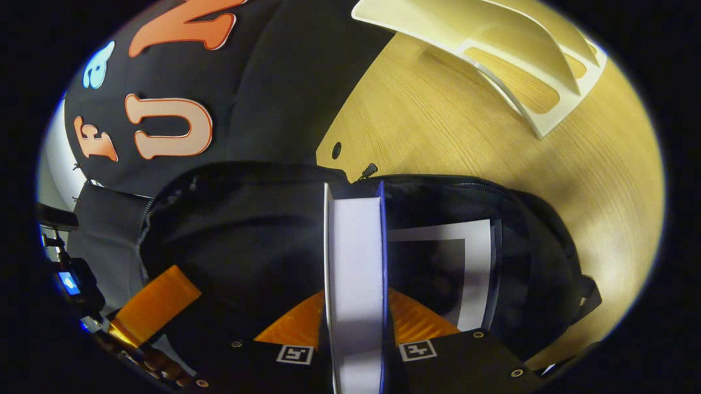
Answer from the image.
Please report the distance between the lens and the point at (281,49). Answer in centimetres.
35.5 centimetres

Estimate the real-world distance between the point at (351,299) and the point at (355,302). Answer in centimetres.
0.3 centimetres

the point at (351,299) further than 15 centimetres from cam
nope

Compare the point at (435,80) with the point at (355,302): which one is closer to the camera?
the point at (355,302)

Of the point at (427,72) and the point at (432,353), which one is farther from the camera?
the point at (427,72)

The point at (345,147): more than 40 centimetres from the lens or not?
yep

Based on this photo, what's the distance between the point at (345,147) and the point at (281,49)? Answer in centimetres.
33.1 centimetres

